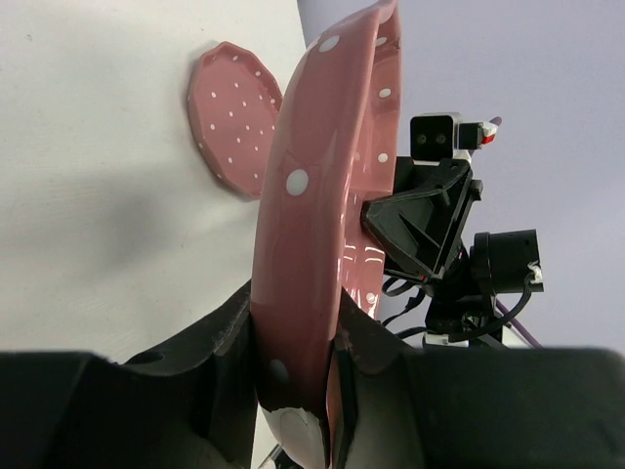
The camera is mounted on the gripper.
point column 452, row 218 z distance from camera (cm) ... 28.6
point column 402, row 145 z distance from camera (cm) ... 69.2
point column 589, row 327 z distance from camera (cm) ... 63.1
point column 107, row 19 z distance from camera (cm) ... 34.1
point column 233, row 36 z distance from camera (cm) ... 49.7
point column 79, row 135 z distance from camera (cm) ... 31.0
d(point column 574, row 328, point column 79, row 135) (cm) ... 76.0
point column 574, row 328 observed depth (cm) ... 64.2
